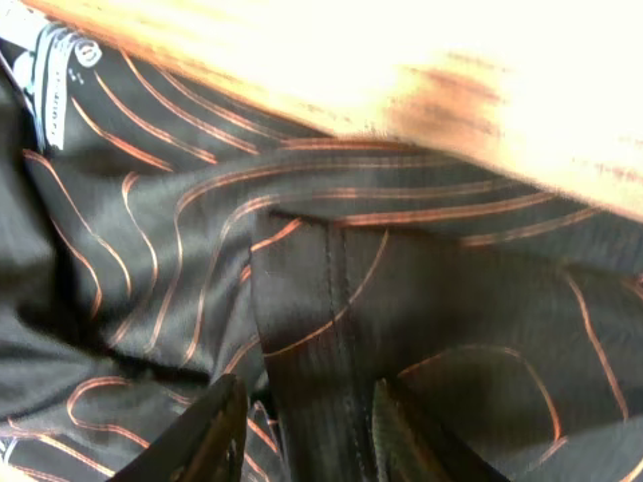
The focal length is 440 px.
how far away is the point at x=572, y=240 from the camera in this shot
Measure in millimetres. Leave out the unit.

108

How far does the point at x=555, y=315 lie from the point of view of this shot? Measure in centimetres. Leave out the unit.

10.3

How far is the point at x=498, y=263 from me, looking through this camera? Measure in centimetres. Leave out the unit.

10.8

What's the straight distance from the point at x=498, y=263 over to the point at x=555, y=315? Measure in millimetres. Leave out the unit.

17

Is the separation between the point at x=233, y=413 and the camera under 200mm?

Yes

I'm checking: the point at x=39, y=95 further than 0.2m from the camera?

No

